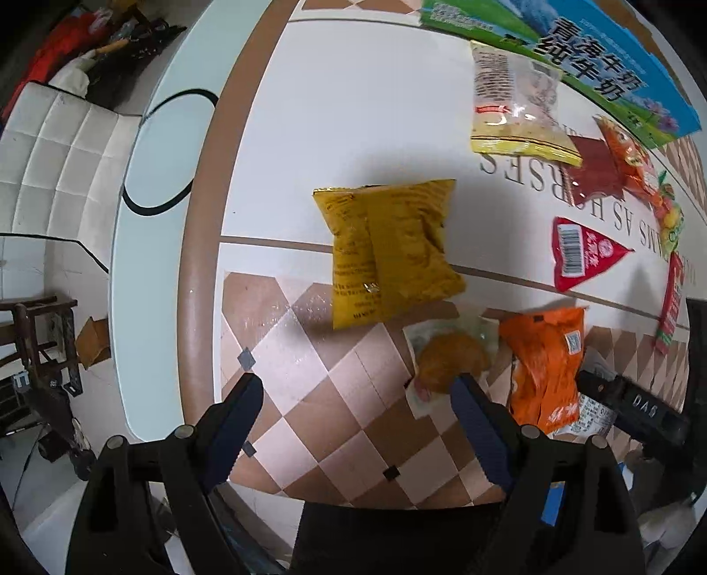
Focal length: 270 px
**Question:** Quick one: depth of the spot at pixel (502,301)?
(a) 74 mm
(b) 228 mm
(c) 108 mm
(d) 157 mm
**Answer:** d

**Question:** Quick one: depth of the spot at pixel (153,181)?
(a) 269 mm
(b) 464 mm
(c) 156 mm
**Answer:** c

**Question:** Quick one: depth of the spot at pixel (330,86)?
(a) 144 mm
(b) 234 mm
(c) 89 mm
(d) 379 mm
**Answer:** a

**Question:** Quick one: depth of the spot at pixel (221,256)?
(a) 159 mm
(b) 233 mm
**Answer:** a

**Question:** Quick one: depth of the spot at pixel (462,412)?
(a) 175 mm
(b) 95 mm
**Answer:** b

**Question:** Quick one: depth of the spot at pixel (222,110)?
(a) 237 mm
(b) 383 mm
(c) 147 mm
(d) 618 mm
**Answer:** c

